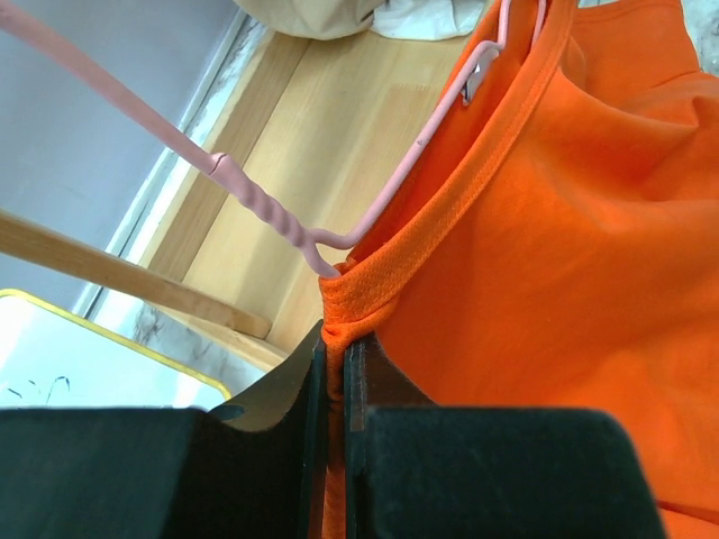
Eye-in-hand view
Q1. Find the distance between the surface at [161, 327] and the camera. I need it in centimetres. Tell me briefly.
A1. In camera coordinates, the surface at [161, 327] has a depth of 45 cm.

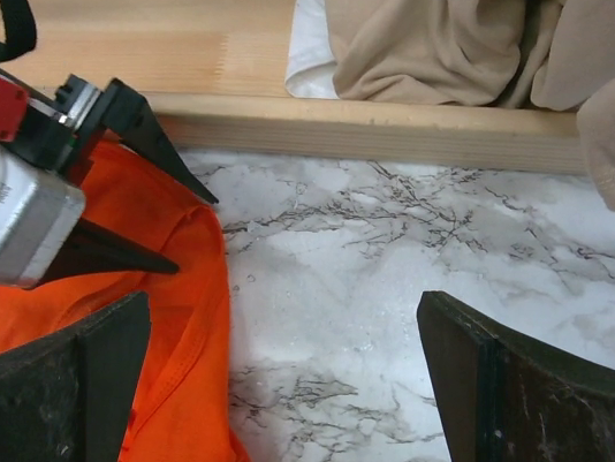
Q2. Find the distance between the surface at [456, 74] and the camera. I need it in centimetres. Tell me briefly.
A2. In camera coordinates, the surface at [456, 74] has a depth of 27 cm.

